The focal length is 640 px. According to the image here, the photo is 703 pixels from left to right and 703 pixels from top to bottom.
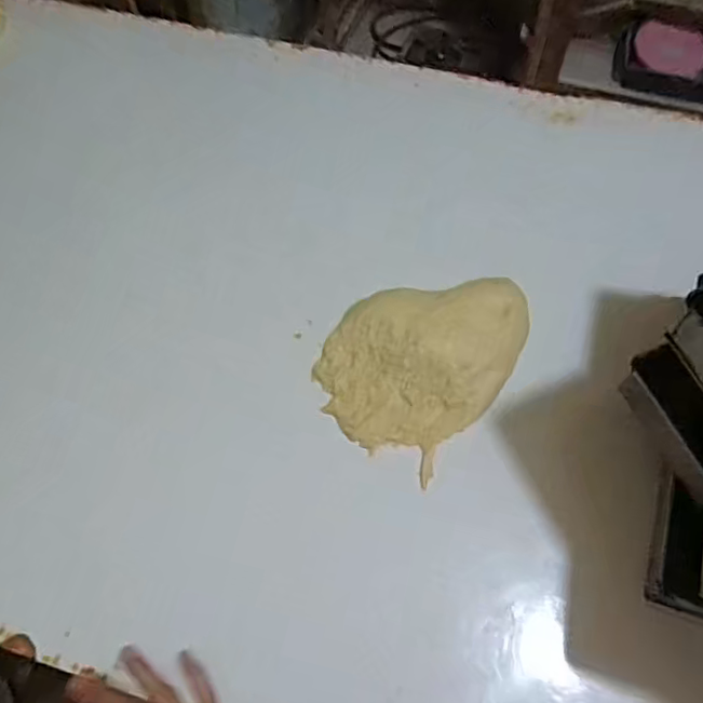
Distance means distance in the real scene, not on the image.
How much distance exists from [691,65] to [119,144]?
181.3 cm

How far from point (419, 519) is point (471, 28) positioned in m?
1.941

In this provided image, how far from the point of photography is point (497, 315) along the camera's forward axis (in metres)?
0.798

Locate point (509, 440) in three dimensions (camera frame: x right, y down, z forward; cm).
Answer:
(18.5, 10.4, 74.8)

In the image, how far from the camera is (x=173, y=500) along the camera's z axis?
90.3 centimetres

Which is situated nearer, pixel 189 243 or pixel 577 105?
pixel 577 105

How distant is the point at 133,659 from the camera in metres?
0.518

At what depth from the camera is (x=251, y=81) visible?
3.663 feet

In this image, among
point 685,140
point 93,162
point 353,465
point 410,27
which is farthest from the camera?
point 410,27

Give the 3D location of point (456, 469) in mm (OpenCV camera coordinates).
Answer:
(121, 136, 737)

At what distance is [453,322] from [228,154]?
592mm

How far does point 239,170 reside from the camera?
1168 millimetres

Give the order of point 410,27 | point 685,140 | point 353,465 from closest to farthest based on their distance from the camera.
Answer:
point 353,465 < point 685,140 < point 410,27

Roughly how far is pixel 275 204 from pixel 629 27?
1531 mm

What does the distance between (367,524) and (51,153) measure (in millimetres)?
819

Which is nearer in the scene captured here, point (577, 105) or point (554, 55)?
point (577, 105)

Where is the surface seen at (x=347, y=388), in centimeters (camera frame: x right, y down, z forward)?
(-0.5, 4.5, 78.9)

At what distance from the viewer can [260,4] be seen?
6.875 ft

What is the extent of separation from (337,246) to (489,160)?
1.059 feet

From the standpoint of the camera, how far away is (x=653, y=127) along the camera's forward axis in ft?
3.323

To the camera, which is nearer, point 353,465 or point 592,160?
point 353,465

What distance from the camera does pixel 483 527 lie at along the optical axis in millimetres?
707

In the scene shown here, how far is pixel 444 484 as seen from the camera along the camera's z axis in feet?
2.410
